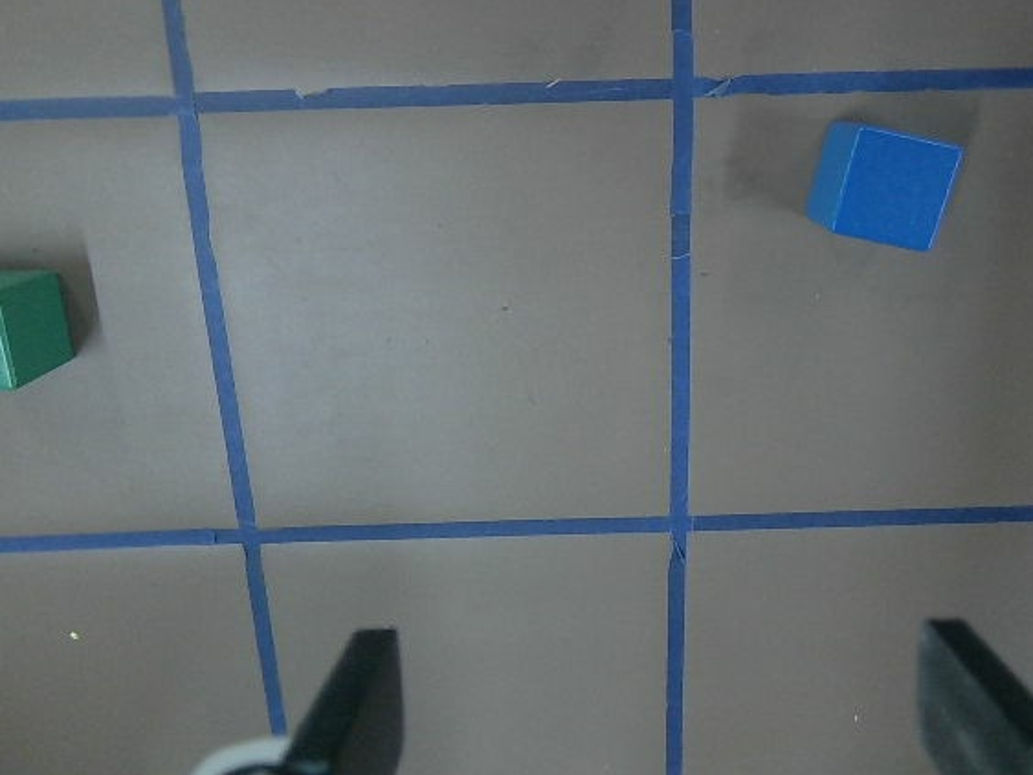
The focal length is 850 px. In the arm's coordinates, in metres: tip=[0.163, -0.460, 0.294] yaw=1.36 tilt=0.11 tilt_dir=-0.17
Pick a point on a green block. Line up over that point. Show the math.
Green block: pixel (32, 327)
Going straight down, the gripper lands at: (610, 322)
Gap right in the image ≈ -0.289 m
Gap up in the image ≈ 0.011 m
Image right, in the arm's axes = (cos(yaw), sin(yaw)) = (cos(1.36), sin(1.36)) = (0.209, 0.978)
Image up, in the arm's axes = (-sin(yaw), cos(yaw)) = (-0.978, 0.209)
Move = gap right * image right + gap up * image up = -0.289 * (0.209, 0.978) + 0.011 * (-0.978, 0.209) = (-0.071, -0.280) m
Goal = tip + move = (0.163, -0.460) + (-0.071, -0.280) = (0.092, -0.740) m
Distance to move = sqrt((-0.071)^2 + (-0.280)^2) = 0.289 m
Lined up to begin with (within 0.02 m)? 0.289 >= 0.02, so no
